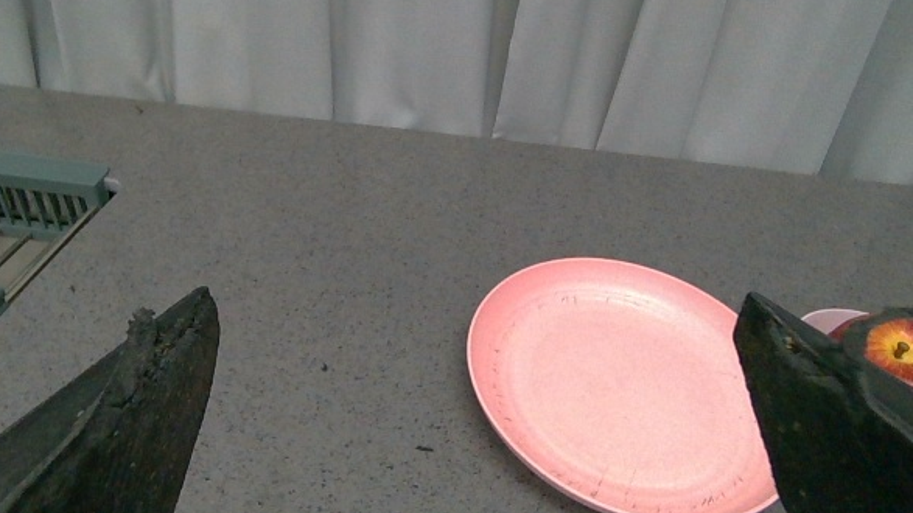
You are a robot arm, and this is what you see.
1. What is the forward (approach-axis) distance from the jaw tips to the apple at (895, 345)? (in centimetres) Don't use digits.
Twenty-two centimetres
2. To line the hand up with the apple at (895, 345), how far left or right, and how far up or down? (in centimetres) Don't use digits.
Right: thirty-one centimetres, then down: twenty-two centimetres
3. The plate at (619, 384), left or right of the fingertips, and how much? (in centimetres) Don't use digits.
Right: fourteen centimetres
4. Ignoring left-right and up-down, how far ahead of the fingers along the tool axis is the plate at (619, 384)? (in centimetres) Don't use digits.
Twenty-four centimetres
